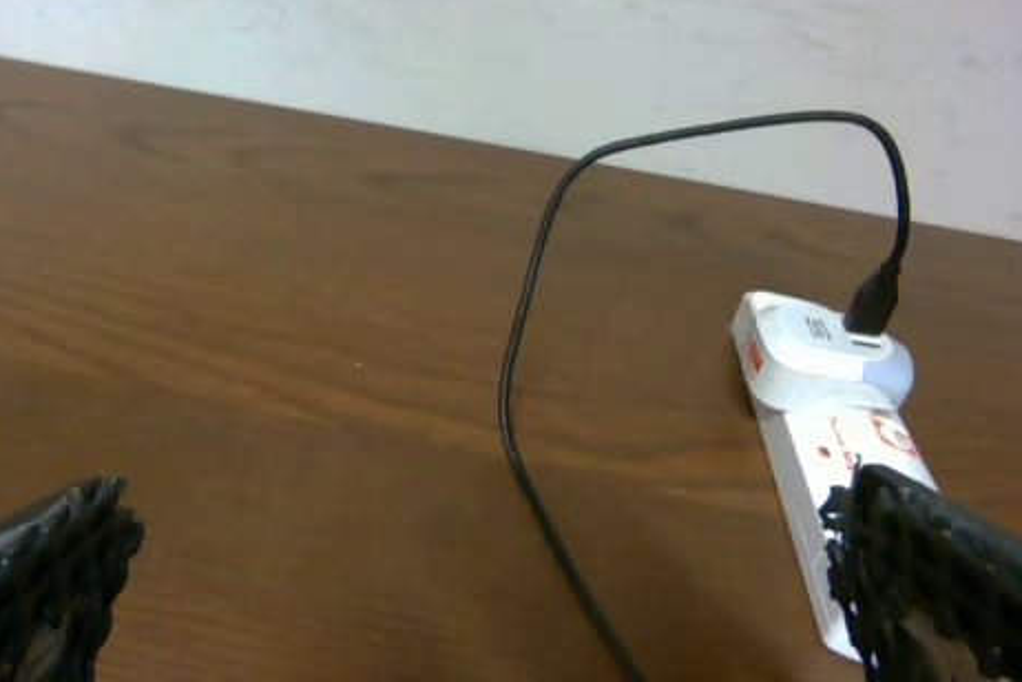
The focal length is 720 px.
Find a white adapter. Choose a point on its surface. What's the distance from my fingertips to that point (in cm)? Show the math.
Where the fingertips would meet: pixel (465, 543), depth ≈ 9.5 cm
White adapter: pixel (830, 375), depth ≈ 31.8 cm
Forward = object depth − fingertip depth = 31.8 − 9.5 = 22.3 cm
Right of the fingertips ≈ 16.2 cm
Down from the fingertips ≈ 0.8 cm
Straight-line distance = √(forward² + right² + down²) = √(22.3² + 16.2² + 0.8²) = 27.6 cm
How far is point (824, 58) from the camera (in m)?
0.549
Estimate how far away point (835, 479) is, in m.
0.295
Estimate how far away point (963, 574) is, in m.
0.068
